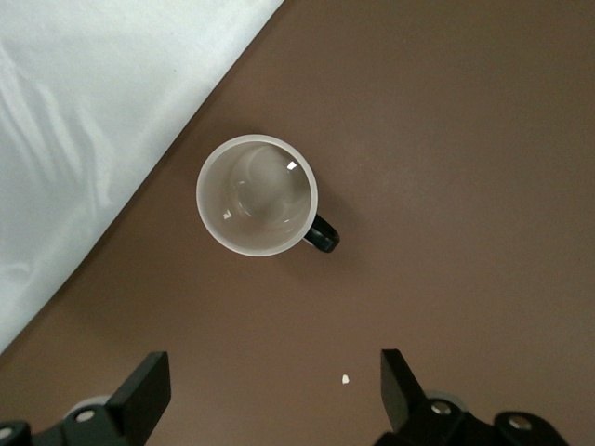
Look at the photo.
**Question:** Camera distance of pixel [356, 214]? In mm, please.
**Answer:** 356 mm

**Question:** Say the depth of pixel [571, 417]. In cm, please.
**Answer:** 37.8 cm

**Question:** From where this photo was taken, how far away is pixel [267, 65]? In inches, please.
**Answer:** 13.3 in

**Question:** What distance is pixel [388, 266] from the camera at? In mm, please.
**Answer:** 363 mm

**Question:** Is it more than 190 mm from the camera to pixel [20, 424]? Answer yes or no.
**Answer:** no

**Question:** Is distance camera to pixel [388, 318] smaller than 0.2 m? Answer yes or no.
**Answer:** no

